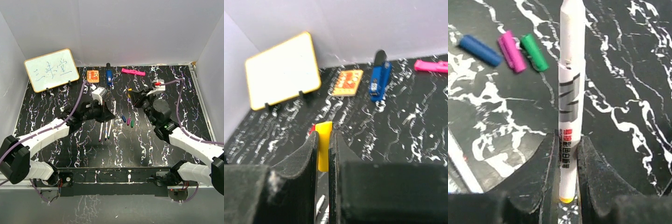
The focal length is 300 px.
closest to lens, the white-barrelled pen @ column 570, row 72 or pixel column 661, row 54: The white-barrelled pen @ column 570, row 72
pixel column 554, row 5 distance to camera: 346 mm
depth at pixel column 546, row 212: 87 mm
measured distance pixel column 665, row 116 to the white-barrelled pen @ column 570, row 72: 336 mm
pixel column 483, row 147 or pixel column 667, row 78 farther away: Pixel column 667, row 78
